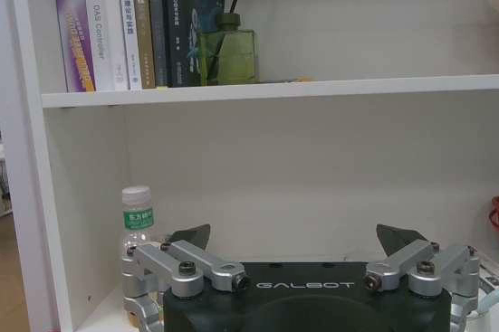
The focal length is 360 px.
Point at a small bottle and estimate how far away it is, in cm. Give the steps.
Pixel: (226, 50)
Edge pixels: (198, 51), (254, 47)
Apparent size = √((254 - 198)² + (51 - 47)²) = 56 px
Real size ≈ 9.0 cm
Distance = focal length × real size / apparent size = 360 × 9.0 / 56 = 57.9 cm
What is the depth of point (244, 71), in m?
0.568
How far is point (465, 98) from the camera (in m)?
0.689
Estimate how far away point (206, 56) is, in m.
0.571
